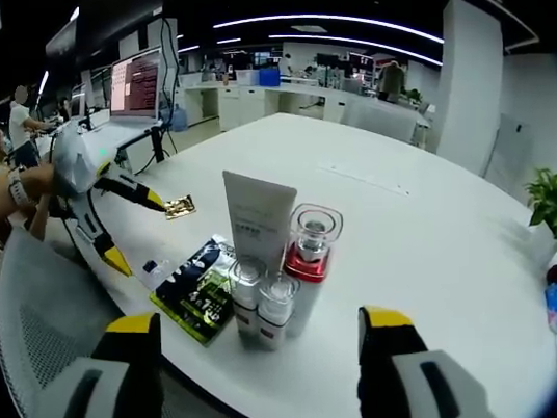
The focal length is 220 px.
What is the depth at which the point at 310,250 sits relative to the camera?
16.1 cm

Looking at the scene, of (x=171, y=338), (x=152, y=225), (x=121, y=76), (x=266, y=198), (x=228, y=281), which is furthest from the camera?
(x=121, y=76)

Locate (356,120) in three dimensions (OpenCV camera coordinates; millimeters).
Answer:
(454, -505, 1120)

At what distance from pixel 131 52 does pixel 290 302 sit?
202.94 inches

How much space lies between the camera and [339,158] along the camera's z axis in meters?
0.669

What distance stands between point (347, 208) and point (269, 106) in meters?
2.599

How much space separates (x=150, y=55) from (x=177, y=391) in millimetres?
750

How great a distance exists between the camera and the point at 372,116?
1064 millimetres

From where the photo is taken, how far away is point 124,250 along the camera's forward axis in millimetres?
316

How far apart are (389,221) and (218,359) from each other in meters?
0.401

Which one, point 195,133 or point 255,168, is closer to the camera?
point 255,168

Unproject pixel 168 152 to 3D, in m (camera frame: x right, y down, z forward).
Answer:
(-1.359, -0.724, 2.428)

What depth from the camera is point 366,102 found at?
42.82 inches

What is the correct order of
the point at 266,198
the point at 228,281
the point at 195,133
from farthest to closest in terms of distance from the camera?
the point at 195,133
the point at 228,281
the point at 266,198

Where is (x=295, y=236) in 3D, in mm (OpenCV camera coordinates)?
(13, 20, 162)

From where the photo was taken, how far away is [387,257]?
34.2 cm

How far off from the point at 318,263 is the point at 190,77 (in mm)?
3899

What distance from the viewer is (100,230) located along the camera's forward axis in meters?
0.205

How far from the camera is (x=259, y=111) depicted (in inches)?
102.36

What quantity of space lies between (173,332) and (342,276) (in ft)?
0.823

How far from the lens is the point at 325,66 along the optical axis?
4118 millimetres

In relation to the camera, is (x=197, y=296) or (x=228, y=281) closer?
(x=197, y=296)
